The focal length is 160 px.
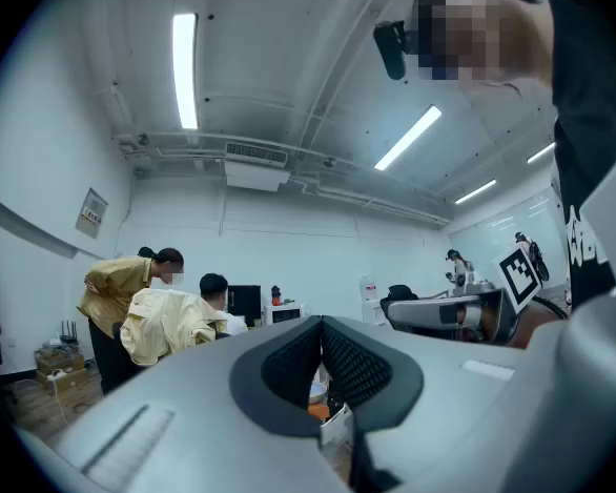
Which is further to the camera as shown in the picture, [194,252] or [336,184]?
[336,184]

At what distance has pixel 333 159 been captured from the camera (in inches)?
85.10

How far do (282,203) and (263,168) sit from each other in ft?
2.698

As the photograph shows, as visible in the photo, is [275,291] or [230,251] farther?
[230,251]

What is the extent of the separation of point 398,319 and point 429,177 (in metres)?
4.825

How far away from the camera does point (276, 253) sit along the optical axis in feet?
8.698

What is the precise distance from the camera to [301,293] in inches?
101.94

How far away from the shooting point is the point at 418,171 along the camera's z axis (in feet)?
10.403

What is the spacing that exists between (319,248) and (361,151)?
2.071 metres

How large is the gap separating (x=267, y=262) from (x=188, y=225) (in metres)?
1.452

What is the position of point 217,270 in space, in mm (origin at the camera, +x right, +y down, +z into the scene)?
(-1396, 380, 2280)

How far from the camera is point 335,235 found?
310.7cm

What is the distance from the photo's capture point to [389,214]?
12.550 ft

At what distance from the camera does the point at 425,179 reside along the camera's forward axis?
11.138ft

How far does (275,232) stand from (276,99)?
2078mm

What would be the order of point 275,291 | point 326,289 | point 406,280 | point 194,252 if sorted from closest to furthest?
point 275,291
point 194,252
point 326,289
point 406,280

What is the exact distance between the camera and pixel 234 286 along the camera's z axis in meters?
1.830

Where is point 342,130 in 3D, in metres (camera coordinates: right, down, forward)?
(0.560, -1.975, 2.279)

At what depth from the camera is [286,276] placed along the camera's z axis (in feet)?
8.505

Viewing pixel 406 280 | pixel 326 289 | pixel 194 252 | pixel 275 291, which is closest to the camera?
pixel 275 291

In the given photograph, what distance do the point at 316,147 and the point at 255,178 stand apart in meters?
1.265

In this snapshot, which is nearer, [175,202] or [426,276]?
[175,202]

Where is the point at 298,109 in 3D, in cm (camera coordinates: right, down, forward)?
(-16.8, -188.2, 176.2)
